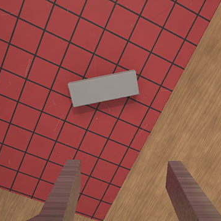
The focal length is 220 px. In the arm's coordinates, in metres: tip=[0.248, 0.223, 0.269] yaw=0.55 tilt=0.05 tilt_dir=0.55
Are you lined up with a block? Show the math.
Block: at (104, 88)
Going straight down, the gripper lands at: (108, 96)
Offset right in the image ≈ -0.006 m
Offset up in the image ≈ 0.011 m
Image right, in the arm's axes = (cos(yaw), sin(yaw)) = (cos(0.55), sin(0.55)) = (0.853, 0.523)
Image up, in the arm's axes = (-sin(yaw), cos(yaw)) = (-0.523, 0.853)
Move = offset right * image right + offset up * image up = -0.006 * (0.853, 0.523) + 0.011 * (-0.523, 0.853) = (-0.011, 0.006) m
Target = tip + move = (0.248, 0.223) + (-0.011, 0.006) = (0.237, 0.229) m
Length of the move = sqrt((-0.011)^2 + 0.006^2) = 0.013 m
Lined up (within 0.02 m)? 0.013 < 0.02, so yes
